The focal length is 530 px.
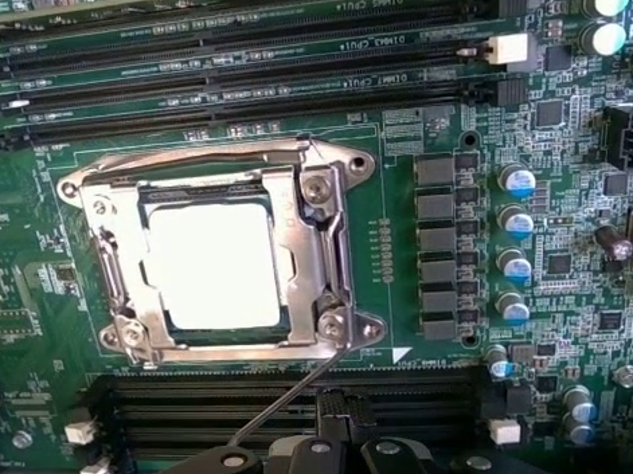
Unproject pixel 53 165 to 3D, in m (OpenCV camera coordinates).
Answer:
(-0.085, -0.023, 0.169)

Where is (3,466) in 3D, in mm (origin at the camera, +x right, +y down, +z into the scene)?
(-135, 99, 219)

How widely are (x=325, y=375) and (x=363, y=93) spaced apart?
0.096 meters

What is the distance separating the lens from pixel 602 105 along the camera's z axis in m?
0.146

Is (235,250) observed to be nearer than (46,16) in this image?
No

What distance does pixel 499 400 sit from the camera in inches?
6.38

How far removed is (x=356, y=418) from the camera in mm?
132

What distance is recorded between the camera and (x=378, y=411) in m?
0.182

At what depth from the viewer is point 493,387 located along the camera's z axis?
0.169m

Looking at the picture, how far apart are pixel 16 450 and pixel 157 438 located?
0.068 metres

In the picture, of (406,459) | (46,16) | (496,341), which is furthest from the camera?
(496,341)

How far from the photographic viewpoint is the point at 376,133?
0.154m

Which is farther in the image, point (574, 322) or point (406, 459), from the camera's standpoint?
point (574, 322)

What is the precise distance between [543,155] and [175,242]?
112 mm

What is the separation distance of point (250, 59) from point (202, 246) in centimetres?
5.8

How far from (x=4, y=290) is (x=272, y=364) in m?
0.101

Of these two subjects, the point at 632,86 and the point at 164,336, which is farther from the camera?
the point at 164,336

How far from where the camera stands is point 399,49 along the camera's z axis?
14.5 centimetres

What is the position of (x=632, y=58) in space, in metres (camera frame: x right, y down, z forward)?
(0.083, -0.047, 0.141)

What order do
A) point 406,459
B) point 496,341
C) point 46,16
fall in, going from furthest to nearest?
1. point 496,341
2. point 46,16
3. point 406,459

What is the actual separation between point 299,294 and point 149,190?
57 mm

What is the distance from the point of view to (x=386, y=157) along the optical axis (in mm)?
157

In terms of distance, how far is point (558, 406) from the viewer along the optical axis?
0.181 metres
